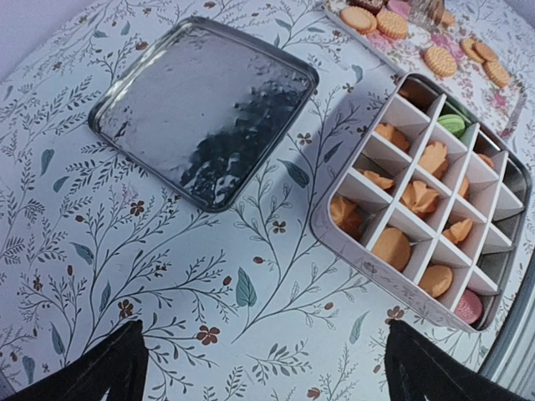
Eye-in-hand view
If this photo were cropped to just its right half, would most of the tray at column 500, row 190 survive the crop?
Yes.

To tow the tray at column 500, row 190 closer to the centre of the photo, which side of it should the rope be tied to, right or left?
Left.

